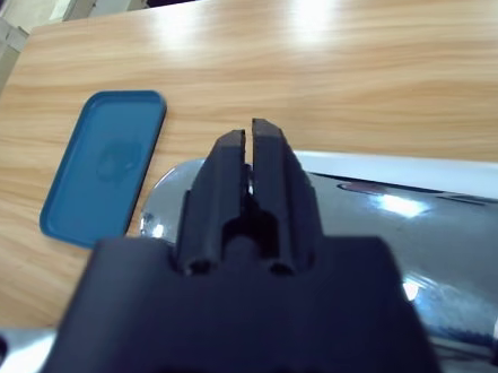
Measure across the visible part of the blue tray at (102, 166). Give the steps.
True span ≈ 23.5 cm
Edges: (75, 245), (129, 91)
Span in pixels = √((129 − 75)² + (245 − 91)²) = 163 px
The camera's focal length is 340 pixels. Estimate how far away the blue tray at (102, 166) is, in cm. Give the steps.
Distance from the camera = focal length × true span ÷ span in pixels = 340 × 23.5 ÷ 163 = 49.0 cm
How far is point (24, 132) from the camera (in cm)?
60.5
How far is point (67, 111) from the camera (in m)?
0.574
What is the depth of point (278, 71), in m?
0.418
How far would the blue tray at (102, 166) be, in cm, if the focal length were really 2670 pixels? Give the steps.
Distance from the camera = focal length × true span ÷ span in pixels = 2670 × 23.5 ÷ 163 = 384.9 cm
